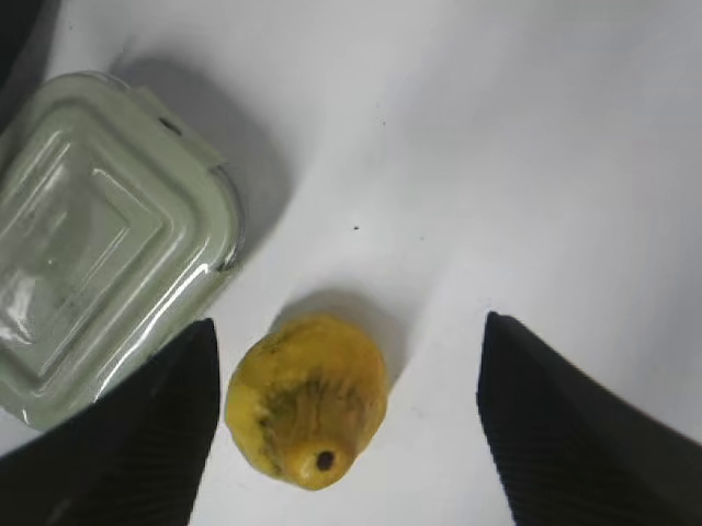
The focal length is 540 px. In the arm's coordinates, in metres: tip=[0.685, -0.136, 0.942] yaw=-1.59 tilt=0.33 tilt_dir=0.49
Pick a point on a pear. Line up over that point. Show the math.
Pear: pixel (309, 400)
Spot straight below the gripper: (390, 255)
Gap right in the image: about -0.025 m
Gap up in the image: about -0.044 m
Image right, in the arm's axes = (cos(yaw), sin(yaw)) = (cos(-1.59), sin(-1.59)) = (-0.019, -1.000)
Image up, in the arm's axes = (-sin(yaw), cos(yaw)) = (1.000, -0.019)
Move = gap right * image right + gap up * image up = -0.025 * (-0.019, -1.000) + (-0.044) * (1.000, -0.019) = (-0.044, 0.026) m
Target = tip + move = (0.685, -0.136) + (-0.044, 0.026) = (0.641, -0.110) m
Length of the move = sqrt((-0.044)^2 + 0.026^2) = 0.051 m
Lined up before the move (within 0.02 m)? 0.051 >= 0.02, so no
